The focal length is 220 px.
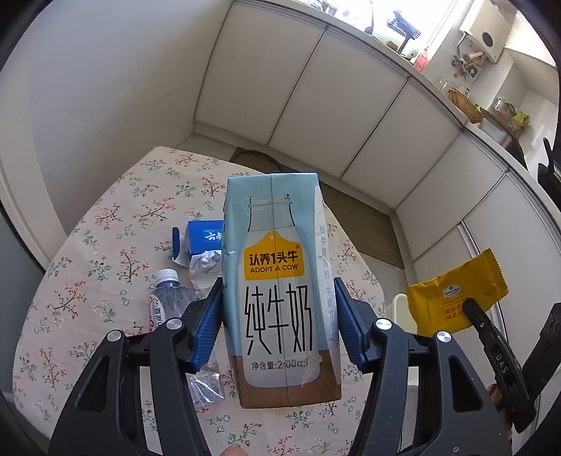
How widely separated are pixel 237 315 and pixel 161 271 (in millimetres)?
204

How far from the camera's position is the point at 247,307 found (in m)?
0.088

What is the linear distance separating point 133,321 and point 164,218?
0.586 ft

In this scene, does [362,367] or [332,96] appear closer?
[362,367]

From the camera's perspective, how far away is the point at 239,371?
78 millimetres

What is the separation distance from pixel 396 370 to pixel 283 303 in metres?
0.053

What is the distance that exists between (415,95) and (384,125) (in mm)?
221

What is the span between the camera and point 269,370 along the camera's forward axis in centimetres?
7.8

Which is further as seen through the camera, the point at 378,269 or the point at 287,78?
the point at 378,269

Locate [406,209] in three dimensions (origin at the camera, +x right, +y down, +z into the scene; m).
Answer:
(0.698, -0.111, 1.052)

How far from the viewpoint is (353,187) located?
1106 millimetres

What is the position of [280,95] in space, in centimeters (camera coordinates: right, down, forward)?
(0.1, -57.1, 79.7)

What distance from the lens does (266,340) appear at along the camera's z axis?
0.083m

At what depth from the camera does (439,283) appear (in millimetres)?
196

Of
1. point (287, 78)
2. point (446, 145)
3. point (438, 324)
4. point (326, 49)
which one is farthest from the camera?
point (446, 145)

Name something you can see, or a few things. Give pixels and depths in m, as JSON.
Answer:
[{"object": "crushed plastic bottle", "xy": [164, 297], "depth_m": 0.217}, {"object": "pale-blue milk carton", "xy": [281, 281], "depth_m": 0.092}, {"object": "bench", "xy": [105, 246], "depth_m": 0.254}, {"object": "blue box", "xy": [205, 238], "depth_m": 0.297}, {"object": "crumpled paper", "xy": [205, 262], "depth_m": 0.244}]

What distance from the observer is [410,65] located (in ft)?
1.899

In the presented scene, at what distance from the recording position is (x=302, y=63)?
682 millimetres
